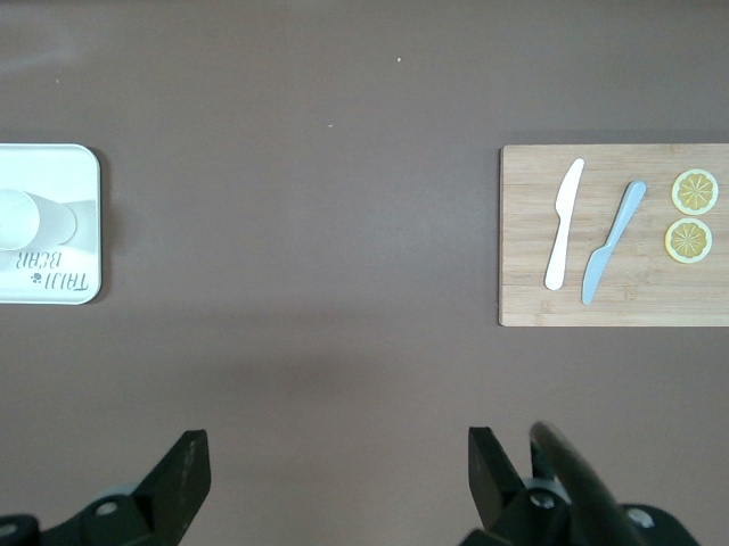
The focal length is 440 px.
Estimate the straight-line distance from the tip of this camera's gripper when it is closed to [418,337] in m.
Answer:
0.445

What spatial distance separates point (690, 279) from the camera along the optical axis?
0.572 meters

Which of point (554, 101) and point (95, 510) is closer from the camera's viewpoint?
point (95, 510)

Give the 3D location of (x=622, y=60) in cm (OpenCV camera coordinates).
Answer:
(33.7, -28.3, 57.6)

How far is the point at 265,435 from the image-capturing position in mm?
613

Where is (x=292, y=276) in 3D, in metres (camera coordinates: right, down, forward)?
(-0.103, 0.003, 0.603)

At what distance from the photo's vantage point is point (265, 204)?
1.971ft

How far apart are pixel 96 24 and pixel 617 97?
0.712 m

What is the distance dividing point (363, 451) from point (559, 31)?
0.625 m

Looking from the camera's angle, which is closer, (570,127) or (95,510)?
(95,510)

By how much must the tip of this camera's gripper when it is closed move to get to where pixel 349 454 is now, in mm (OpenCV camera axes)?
(-14, 190, 446)

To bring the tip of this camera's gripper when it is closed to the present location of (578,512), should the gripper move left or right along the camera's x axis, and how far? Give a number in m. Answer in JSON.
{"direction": "right", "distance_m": 0.057}

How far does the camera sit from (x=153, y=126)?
23.71 inches

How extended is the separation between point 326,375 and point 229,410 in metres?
0.145

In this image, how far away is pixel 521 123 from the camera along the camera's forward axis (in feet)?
1.918

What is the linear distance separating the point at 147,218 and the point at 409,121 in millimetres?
384

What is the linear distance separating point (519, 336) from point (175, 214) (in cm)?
49.9

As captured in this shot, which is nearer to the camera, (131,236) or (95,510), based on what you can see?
(95,510)

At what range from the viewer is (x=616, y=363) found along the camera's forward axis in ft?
1.942

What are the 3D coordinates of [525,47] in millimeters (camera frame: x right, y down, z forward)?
(210, -303, 580)

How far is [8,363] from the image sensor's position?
0.623 metres

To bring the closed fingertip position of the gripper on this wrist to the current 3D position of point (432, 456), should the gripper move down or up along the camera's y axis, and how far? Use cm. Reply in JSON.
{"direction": "down", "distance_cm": 19.2}

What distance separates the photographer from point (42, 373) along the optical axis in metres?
0.622

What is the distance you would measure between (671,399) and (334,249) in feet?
1.641

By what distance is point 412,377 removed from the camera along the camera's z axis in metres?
0.603
